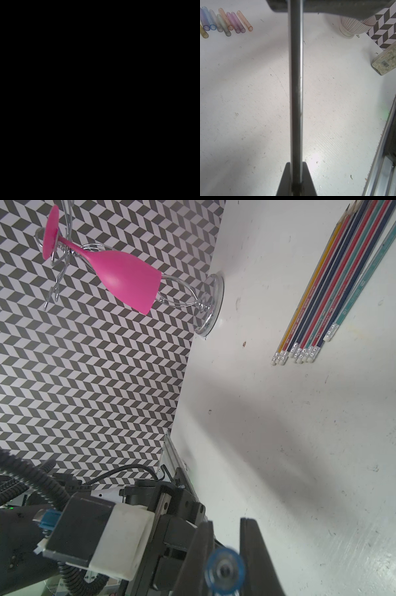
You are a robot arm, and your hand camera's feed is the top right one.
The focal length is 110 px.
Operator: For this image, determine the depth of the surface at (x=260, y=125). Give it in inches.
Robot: 6.9 inches
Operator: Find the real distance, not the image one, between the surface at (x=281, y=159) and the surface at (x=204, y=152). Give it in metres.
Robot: 0.108 metres
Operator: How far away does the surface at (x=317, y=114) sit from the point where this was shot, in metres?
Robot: 0.225 metres
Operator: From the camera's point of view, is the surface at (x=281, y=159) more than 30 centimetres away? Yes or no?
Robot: No
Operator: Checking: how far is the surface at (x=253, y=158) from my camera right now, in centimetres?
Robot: 15.3 centimetres
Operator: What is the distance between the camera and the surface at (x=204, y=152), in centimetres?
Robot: 13.5 centimetres
